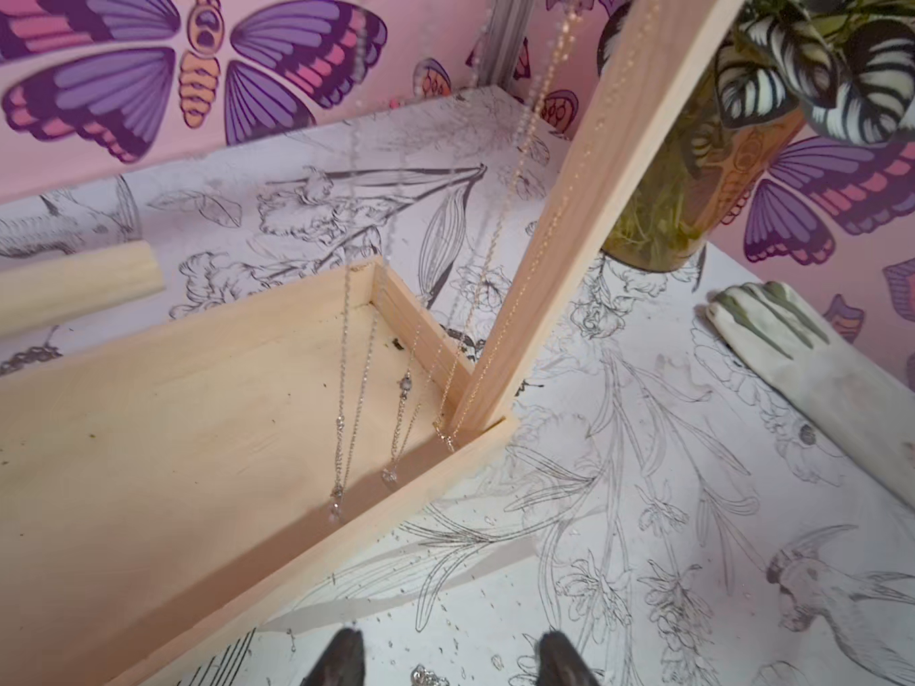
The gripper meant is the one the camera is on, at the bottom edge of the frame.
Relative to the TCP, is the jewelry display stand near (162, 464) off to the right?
No
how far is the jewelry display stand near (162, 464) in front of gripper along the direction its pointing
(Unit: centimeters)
Roughly 14 centimeters
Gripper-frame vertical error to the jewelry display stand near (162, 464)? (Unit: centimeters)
Down by 5 centimeters
